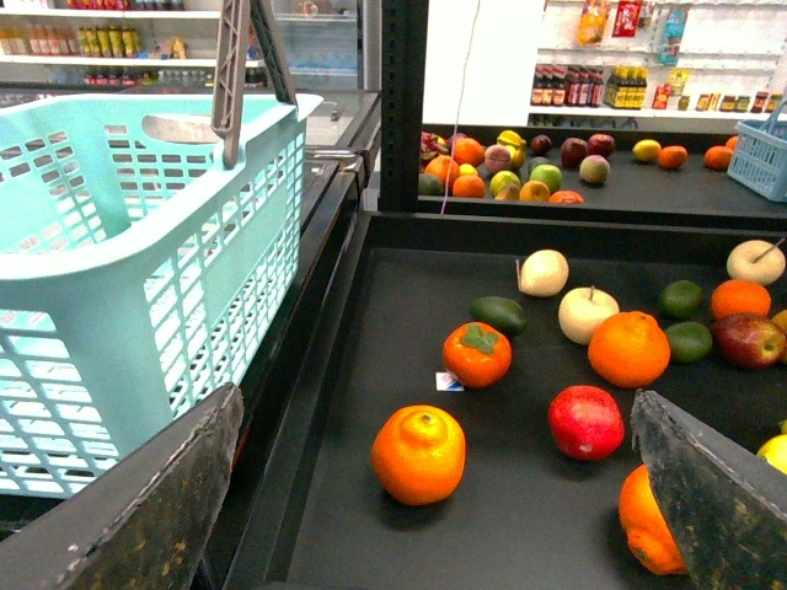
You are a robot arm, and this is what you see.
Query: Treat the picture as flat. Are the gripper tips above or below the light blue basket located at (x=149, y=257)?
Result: In the picture, the gripper tips are below the light blue basket located at (x=149, y=257).
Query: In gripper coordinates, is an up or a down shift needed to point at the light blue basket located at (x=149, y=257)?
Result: Move down.
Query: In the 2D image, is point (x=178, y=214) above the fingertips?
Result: Yes.
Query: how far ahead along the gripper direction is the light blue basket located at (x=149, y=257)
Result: 124 mm ahead.
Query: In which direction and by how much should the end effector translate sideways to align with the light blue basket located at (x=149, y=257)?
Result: Just about 119 mm left.
